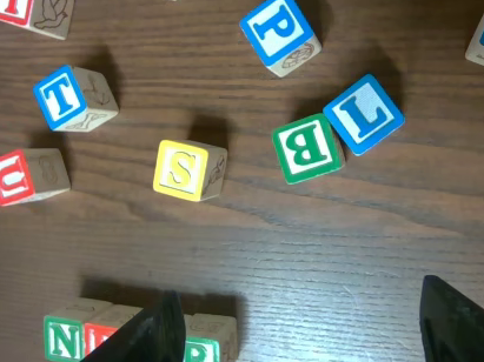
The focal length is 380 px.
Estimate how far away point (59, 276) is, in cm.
27.4
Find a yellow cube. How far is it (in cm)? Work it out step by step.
Position in the image: (191, 162)
Endpoints: (157, 164), (223, 177)
Size in the image = √((223 - 157)² + (177 - 164)²) = 67 px
True size ≈ 3.8 cm
Depth = focal length · true size / size in the image = 380 · 3.8 / 67 = 21.6 cm
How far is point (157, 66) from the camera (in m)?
0.244
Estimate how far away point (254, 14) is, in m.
0.197
